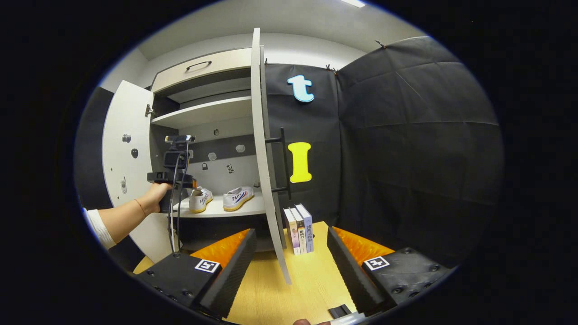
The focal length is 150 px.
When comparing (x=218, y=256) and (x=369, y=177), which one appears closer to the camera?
(x=218, y=256)

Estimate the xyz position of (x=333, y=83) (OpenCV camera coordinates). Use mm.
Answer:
(395, -838, 1056)

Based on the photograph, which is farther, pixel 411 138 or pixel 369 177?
pixel 369 177

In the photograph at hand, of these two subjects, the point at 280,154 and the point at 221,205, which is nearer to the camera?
the point at 221,205

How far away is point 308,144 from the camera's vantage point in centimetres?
106.2

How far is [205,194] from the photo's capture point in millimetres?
552

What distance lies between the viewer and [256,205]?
54.6 centimetres

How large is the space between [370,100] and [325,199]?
92.2 cm

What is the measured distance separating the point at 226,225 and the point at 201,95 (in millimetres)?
821

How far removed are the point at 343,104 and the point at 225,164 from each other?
0.993 meters

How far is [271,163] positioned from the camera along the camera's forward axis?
0.483 meters

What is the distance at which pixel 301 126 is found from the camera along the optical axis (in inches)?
40.75

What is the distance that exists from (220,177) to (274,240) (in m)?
0.596

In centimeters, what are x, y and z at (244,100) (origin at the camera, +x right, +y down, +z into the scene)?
(-16.9, -28.0, 48.0)

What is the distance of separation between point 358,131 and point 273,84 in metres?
0.746

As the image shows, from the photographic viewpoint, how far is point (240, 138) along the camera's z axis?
723mm

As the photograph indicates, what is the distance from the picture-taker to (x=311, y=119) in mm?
1047

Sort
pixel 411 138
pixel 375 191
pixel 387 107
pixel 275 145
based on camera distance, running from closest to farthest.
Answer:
pixel 411 138 → pixel 387 107 → pixel 375 191 → pixel 275 145

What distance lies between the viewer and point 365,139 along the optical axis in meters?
0.863

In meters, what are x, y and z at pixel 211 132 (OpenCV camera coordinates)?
(-0.425, -0.210, 0.688)

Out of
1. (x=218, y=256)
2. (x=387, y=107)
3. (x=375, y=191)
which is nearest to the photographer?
(x=218, y=256)

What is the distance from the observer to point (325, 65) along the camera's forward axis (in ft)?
3.419

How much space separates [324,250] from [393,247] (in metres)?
0.507
